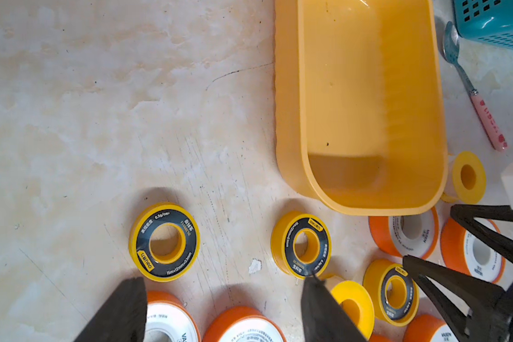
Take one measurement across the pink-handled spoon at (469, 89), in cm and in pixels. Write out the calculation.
True span ≈ 16.1 cm
Endpoints: (444, 32), (497, 150)
Apparent span = √((497 - 444)² + (150 - 32)²) = 129 px
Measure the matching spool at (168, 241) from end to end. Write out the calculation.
True span ≈ 5.3 cm
Endpoints: (130, 250), (199, 234)
Apparent span = √((199 - 130)² + (250 - 234)²) = 71 px
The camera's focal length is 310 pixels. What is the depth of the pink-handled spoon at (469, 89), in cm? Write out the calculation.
Depth = focal length · true span / apparent span = 310 · 16.1 / 129 = 38.7 cm
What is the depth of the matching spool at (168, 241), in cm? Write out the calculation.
Depth = focal length · true span / apparent span = 310 · 5.3 / 71 = 23.1 cm
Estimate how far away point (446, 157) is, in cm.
29.4
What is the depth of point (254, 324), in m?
0.245
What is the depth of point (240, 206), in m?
0.281
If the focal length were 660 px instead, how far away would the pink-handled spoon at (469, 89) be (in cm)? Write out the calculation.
Depth = focal length · true span / apparent span = 660 · 16.1 / 129 = 82.4 cm
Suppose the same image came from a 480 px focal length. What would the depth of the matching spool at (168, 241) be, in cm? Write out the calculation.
Depth = focal length · true span / apparent span = 480 · 5.3 / 71 = 35.8 cm
